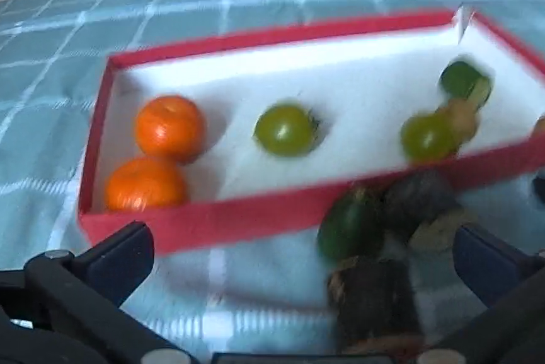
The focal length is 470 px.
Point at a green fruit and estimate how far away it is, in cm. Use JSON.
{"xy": [286, 130], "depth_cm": 26.7}
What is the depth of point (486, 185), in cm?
25.2
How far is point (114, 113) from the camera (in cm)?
31.8
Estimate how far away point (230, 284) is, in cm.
20.4
